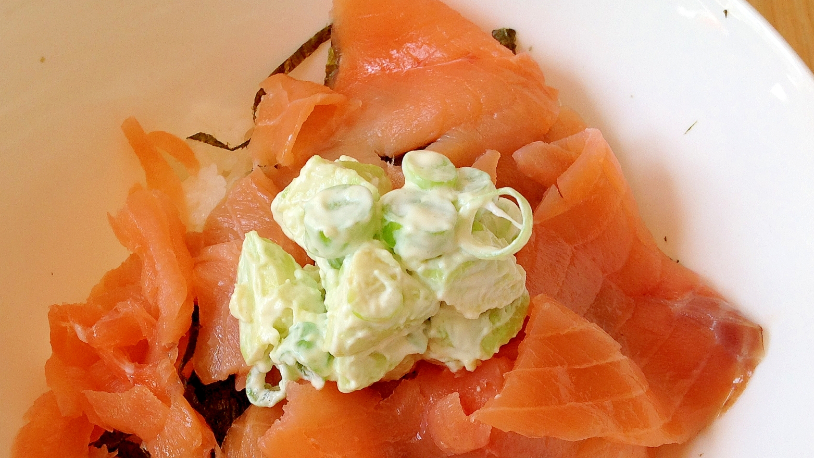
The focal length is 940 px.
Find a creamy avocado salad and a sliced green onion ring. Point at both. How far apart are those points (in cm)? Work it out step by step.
Creamy avocado salad: at (381, 275), depth ≈ 16.1 cm
Sliced green onion ring: at (500, 213), depth ≈ 16.9 cm
Gap in the image plane ≈ 2.4 cm
Depth gap = 16.9 − 16.1 = 0.8 cm
Total distance = √(gap in the image plane² + depth gap²) = √(2.4² + 0.8²) = 2.5 cm
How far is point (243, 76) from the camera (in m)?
0.222
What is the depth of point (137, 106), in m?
0.215
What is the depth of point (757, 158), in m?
0.189
